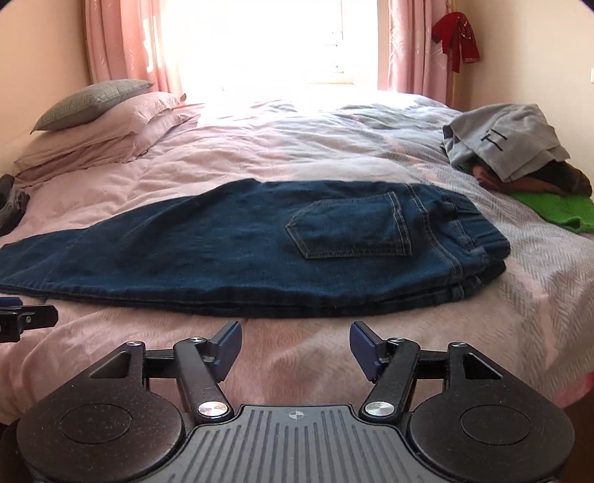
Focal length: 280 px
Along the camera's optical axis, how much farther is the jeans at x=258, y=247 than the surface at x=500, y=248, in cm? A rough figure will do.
8
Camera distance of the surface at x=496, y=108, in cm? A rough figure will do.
53
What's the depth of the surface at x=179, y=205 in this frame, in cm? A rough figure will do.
38
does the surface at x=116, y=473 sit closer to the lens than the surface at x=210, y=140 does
yep
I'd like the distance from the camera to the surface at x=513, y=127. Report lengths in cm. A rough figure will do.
44
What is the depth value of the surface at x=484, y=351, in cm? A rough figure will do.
19
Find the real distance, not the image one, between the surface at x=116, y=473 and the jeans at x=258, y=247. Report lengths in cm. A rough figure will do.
30
